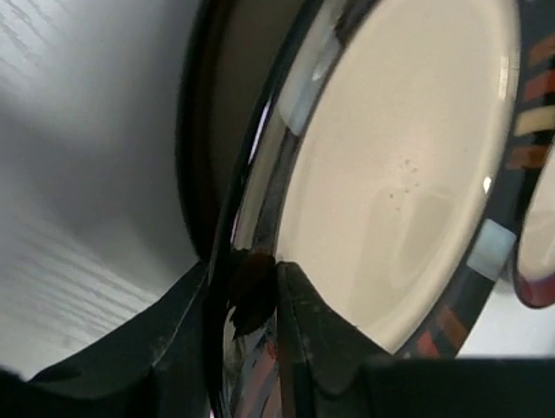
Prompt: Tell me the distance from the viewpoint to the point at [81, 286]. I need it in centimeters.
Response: 16.8 centimeters.

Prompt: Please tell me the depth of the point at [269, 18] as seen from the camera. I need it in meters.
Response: 0.144 meters.

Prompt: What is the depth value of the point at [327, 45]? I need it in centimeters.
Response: 12.0 centimeters.

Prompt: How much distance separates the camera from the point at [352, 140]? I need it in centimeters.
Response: 18.0 centimeters.

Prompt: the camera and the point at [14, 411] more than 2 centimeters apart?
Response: Yes.

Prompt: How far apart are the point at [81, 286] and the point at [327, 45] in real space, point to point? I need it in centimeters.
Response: 10.7 centimeters.

